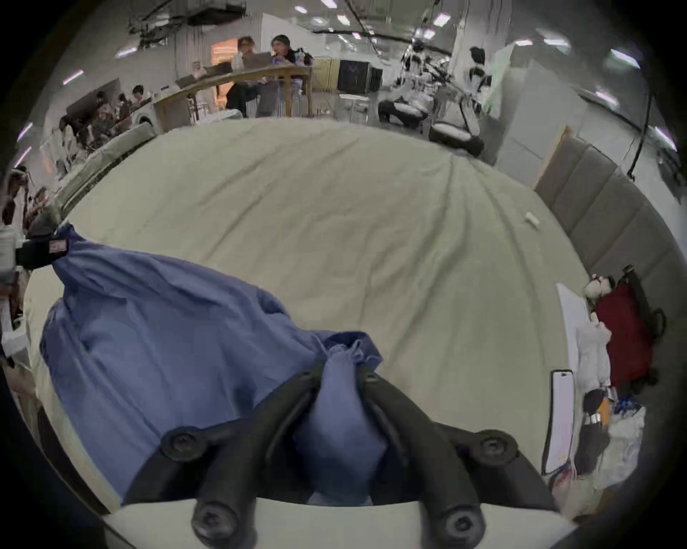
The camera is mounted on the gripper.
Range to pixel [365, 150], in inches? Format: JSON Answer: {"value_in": 18.0}
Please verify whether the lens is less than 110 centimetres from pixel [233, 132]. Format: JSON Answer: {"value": true}
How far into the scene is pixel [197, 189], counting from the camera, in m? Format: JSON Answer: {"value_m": 0.308}
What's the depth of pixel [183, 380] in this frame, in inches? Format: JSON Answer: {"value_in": 6.4}
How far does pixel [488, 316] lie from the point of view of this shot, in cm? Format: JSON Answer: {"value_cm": 21.2}
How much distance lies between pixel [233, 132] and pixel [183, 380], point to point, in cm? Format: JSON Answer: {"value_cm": 74.2}
